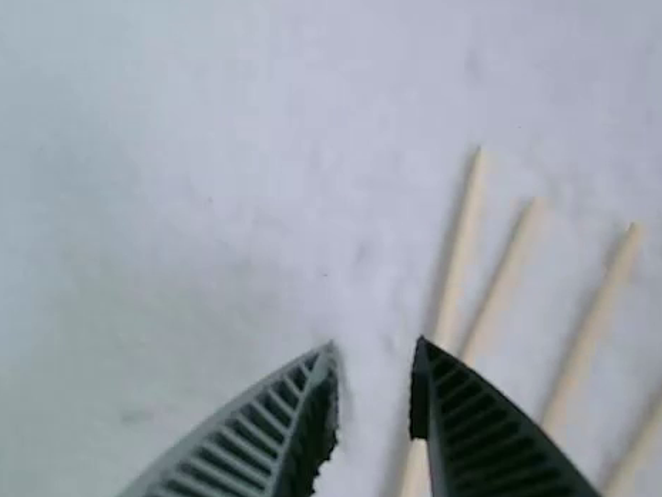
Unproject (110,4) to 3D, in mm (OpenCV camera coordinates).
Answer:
(-72, -79, 213)

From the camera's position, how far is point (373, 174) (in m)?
0.192

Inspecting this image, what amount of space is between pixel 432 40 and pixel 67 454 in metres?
0.166

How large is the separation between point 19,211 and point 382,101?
120 millimetres

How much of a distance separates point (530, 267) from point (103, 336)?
0.129 m

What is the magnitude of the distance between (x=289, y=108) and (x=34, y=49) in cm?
8.9

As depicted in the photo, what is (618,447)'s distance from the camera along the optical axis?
0.173 metres

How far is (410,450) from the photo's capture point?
182 millimetres

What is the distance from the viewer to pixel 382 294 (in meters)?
0.188

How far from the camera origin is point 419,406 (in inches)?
4.71

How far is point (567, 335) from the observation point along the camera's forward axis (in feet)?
0.584

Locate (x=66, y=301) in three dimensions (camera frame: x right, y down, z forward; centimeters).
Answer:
(-8.2, 1.6, 20.5)

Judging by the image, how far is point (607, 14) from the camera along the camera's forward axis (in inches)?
7.26

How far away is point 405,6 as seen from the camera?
7.71 inches

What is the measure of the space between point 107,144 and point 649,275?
0.548 feet

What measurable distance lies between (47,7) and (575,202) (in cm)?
18.0

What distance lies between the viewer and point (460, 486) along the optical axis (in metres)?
0.091

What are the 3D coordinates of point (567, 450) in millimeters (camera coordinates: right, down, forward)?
(64, 55, 175)
